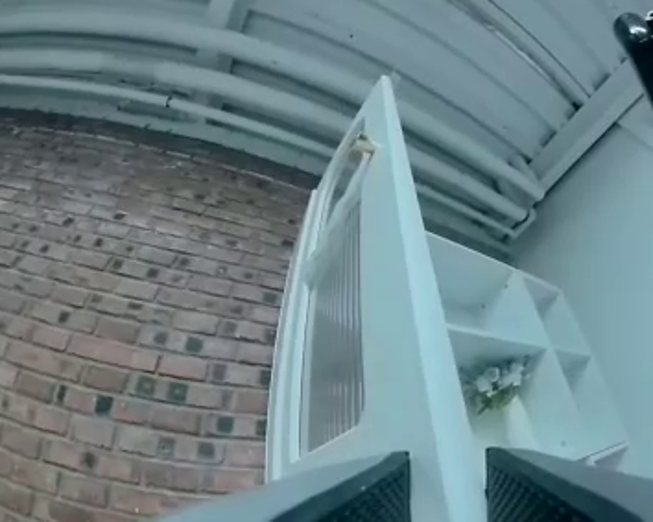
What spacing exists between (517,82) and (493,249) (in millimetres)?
988

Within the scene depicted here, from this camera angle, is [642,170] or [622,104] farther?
[622,104]

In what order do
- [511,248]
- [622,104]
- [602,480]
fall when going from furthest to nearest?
[511,248]
[622,104]
[602,480]

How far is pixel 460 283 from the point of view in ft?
2.77

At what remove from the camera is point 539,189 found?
3.812 ft

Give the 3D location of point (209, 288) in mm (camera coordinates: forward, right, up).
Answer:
(801, -323, -67)

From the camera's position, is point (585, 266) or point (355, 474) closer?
point (355, 474)

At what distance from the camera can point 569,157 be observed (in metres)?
1.18

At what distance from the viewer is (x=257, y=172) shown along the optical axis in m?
1.24

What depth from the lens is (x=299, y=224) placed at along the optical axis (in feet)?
3.57

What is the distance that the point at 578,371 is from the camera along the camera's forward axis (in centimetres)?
63.6

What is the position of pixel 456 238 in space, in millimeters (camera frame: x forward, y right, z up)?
(1431, 697, 144)

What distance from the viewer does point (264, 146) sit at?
131.9cm

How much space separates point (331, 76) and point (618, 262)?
4.860 feet

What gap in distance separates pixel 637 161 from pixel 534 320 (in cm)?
114.0

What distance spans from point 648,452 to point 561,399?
68.9 centimetres

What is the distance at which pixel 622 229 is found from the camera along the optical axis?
0.83 metres
